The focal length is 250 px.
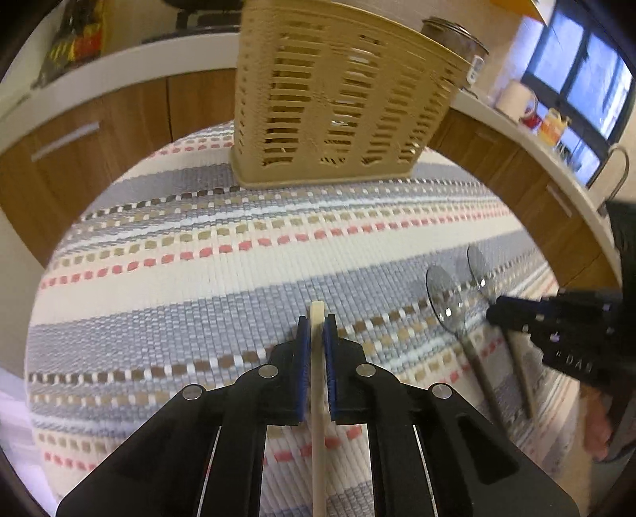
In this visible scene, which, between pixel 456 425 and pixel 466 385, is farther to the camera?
pixel 466 385

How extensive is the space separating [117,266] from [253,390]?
130 mm

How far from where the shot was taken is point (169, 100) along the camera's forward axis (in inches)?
9.07

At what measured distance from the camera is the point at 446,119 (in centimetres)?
45.3

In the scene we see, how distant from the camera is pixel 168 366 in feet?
0.339

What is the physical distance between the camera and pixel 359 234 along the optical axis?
0.180 meters

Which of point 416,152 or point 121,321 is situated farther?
point 416,152

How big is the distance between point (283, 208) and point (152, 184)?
0.118 meters

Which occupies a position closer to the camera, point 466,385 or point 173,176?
point 466,385

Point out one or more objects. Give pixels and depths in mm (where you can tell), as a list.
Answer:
- cooker (453, 40)
- striped mat (198, 238): 149 mm
- white counter (119, 59)
- pale wooden chopstick (318, 398): 113 mm
- mug (517, 99)
- tan slatted utensil basket (337, 99): 137 mm

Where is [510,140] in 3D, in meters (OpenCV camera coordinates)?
(0.698, -0.447, 0.591)

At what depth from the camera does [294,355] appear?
0.308ft

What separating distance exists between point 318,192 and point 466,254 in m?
0.149

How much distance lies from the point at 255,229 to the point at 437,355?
15.0cm

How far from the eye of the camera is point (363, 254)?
0.561 feet

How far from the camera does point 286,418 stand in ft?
0.221

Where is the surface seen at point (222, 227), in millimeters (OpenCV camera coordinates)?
(-65, -25, 157)

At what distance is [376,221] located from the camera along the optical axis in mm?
193
